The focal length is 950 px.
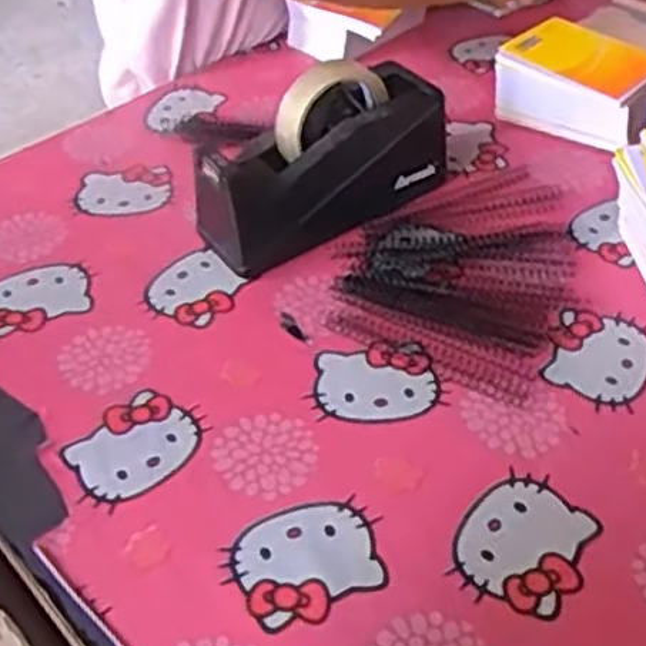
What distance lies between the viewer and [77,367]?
68.8 cm

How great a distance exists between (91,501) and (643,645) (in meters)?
0.332

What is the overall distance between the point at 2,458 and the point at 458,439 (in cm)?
29.9

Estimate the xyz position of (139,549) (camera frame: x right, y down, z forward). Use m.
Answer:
(-0.107, 0.132, 0.576)

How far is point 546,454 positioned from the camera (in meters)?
0.598

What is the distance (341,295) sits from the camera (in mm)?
710

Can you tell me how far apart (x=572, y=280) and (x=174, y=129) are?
1.384ft

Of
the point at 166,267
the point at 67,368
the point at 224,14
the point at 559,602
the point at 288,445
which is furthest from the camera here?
the point at 224,14

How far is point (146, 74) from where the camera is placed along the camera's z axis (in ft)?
3.289

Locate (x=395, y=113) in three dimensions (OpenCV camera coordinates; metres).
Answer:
(0.057, -0.166, 0.740)

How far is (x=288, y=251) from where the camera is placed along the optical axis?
753mm

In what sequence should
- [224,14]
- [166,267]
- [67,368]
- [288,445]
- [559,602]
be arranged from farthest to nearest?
[224,14] > [166,267] > [67,368] > [288,445] > [559,602]

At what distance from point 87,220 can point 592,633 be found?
20.80 inches

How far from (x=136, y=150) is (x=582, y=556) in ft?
1.824

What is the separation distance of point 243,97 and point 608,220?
15.87 inches

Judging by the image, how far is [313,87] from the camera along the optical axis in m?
0.715

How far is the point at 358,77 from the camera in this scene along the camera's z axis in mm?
739

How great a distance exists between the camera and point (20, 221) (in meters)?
0.826

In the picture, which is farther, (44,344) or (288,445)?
(44,344)

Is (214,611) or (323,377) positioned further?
(323,377)

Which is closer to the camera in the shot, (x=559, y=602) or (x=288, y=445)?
(x=559, y=602)

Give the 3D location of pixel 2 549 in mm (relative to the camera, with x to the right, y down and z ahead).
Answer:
(-190, 133, 590)

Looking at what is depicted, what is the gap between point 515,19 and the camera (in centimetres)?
102.6
